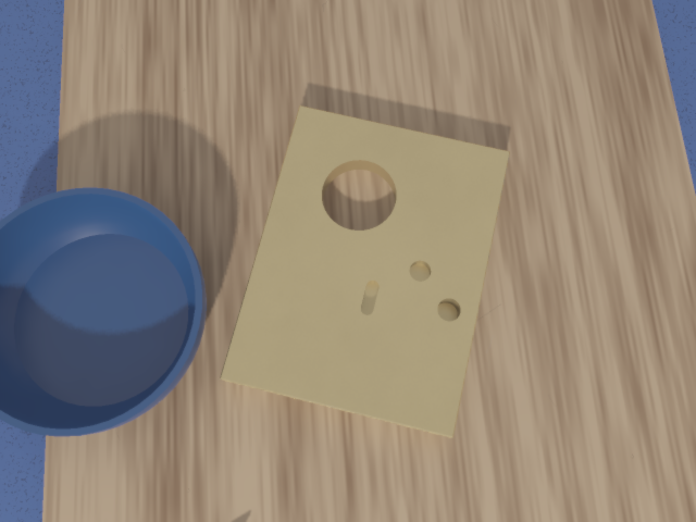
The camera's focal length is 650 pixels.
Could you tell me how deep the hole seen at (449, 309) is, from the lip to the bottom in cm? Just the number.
0.9
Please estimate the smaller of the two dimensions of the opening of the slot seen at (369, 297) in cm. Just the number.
0.5
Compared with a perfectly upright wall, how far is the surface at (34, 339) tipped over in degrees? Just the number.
90
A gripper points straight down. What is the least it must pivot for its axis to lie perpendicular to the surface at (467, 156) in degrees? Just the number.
0
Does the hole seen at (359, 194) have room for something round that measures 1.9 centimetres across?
yes
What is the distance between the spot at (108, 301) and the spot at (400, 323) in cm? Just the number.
12.5
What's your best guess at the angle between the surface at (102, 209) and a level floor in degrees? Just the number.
72
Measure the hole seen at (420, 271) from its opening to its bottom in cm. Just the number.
0.5
